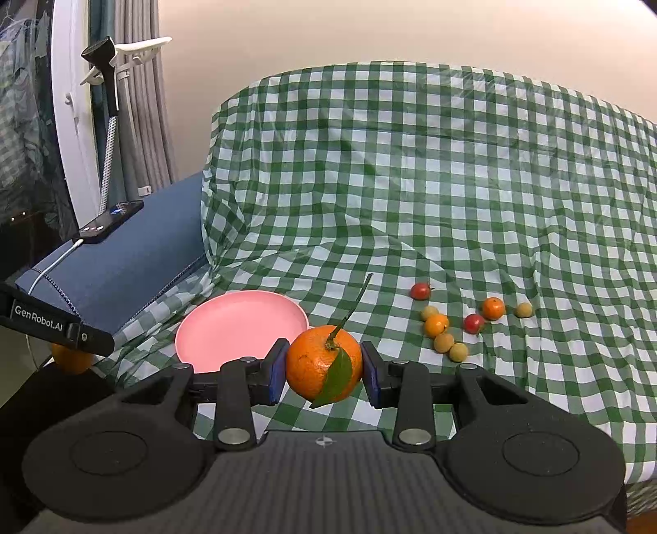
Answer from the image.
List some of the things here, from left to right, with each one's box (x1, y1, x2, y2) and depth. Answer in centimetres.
- blue sofa armrest: [16, 173, 207, 334]; 36.9 cm
- black remote control: [72, 200, 144, 244]; 40.0 cm
- green checkered cloth: [99, 62, 657, 482]; 59.2 cm
- grey curtain: [114, 0, 176, 191]; 90.5 cm
- pink plate: [175, 290, 308, 373]; 45.3 cm
- small orange fruit: [286, 325, 363, 402]; 11.6 cm
- red cherry tomato: [410, 283, 431, 300]; 50.0 cm
- small orange fruit: [424, 313, 449, 338]; 41.8 cm
- small yellow-brown fruit: [434, 333, 455, 354]; 39.6 cm
- small yellow-brown fruit: [448, 343, 468, 363]; 37.6 cm
- red cherry tomato: [463, 313, 485, 335]; 42.1 cm
- small orange fruit: [482, 297, 505, 321]; 43.7 cm
- small yellow-brown fruit: [515, 302, 534, 318]; 43.8 cm

